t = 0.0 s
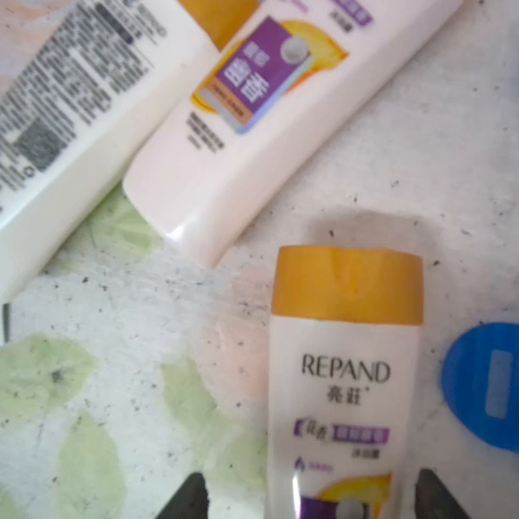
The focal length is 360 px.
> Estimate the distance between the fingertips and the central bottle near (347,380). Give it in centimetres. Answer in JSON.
{"answer_cm": 2.8}
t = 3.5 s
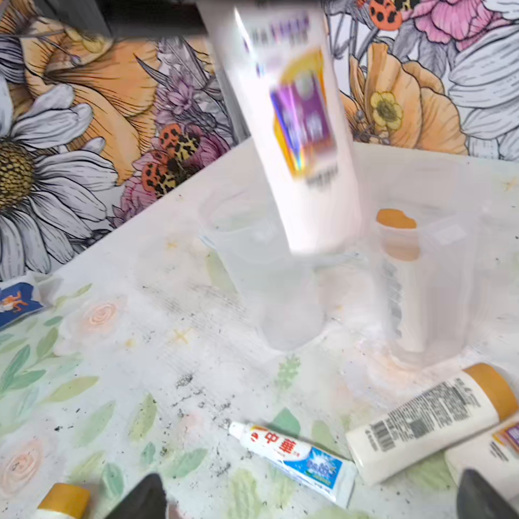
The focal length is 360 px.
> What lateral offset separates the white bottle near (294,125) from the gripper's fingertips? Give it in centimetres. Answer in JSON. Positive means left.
{"left_cm": 0.7}
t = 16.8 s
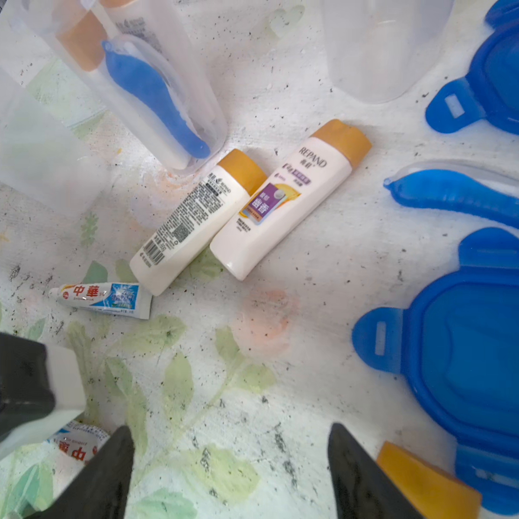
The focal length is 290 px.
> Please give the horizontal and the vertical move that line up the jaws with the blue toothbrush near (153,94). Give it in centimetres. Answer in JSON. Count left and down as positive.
{"left_cm": 5.1, "down_cm": -9.9}
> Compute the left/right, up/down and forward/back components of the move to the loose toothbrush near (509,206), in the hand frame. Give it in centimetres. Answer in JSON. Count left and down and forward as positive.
{"left_cm": -14.9, "down_cm": -4.7, "forward_cm": 9.3}
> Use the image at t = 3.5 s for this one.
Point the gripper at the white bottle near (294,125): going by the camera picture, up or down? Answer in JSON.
{"answer": "up"}
